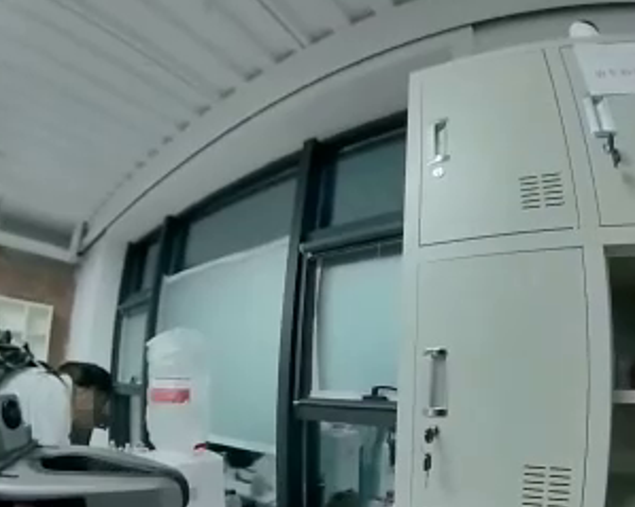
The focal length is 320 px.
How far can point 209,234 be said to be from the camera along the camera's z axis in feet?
9.163

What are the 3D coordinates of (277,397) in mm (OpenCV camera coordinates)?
(-231, 719, 1559)

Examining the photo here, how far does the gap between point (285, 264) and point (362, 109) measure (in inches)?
38.43

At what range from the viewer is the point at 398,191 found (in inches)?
67.01

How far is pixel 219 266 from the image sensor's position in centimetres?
247.8

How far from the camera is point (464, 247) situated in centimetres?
49.8

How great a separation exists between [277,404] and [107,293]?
295.5 cm

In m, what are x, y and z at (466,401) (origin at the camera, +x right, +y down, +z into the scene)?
(0.214, 0.210, 0.398)

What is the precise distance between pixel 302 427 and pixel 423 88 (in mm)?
1555

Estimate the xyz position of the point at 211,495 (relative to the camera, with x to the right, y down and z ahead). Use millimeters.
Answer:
(-501, 949, 1099)

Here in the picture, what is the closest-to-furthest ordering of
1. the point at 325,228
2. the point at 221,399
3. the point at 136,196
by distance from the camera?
the point at 325,228, the point at 221,399, the point at 136,196

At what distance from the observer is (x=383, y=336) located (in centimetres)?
142.5

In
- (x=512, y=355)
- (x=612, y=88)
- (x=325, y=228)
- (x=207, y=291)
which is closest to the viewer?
(x=512, y=355)

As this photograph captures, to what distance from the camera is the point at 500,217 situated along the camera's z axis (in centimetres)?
47.8

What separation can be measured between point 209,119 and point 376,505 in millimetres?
2668

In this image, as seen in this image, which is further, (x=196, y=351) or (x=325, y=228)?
(x=325, y=228)

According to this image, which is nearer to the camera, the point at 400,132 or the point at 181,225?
the point at 400,132

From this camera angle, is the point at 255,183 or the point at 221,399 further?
the point at 255,183

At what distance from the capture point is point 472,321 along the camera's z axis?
44.1 centimetres

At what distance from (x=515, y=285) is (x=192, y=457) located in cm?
134.0

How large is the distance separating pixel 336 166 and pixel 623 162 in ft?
5.802

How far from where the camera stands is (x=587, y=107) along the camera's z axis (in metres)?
0.453

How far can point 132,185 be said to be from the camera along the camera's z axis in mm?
3162
